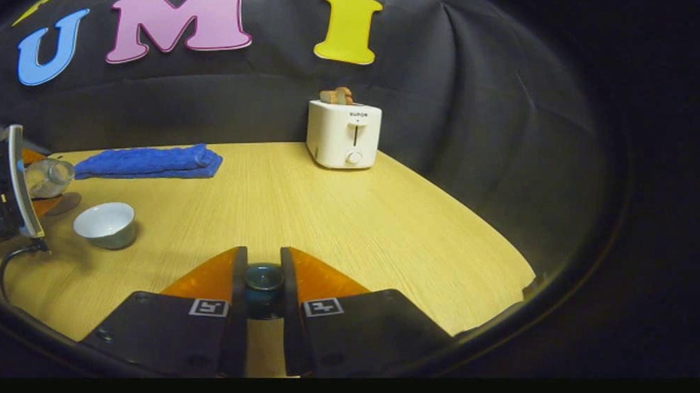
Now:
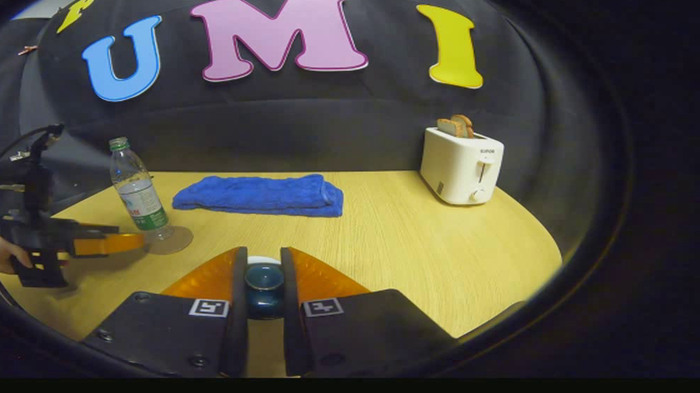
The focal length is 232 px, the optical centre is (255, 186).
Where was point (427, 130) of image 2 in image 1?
[311, 102]
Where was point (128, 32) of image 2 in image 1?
[59, 24]
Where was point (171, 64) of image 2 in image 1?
[84, 50]
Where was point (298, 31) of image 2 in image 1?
[193, 18]
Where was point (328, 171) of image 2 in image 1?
[217, 143]
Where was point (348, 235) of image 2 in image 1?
[213, 191]
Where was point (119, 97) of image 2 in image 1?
[36, 81]
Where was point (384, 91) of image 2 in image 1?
[267, 67]
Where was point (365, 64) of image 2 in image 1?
[248, 43]
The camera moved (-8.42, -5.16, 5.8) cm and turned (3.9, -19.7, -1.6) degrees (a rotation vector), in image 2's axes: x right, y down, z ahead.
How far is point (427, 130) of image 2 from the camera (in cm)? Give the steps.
Match in image 1: (311, 102)
Lens distortion: too large to triangulate
Estimated depth ≈ 44.2 cm
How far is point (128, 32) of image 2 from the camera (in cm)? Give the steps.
Match in image 1: (59, 24)
Lens distortion: too large to triangulate
Estimated depth ≈ 43.5 cm
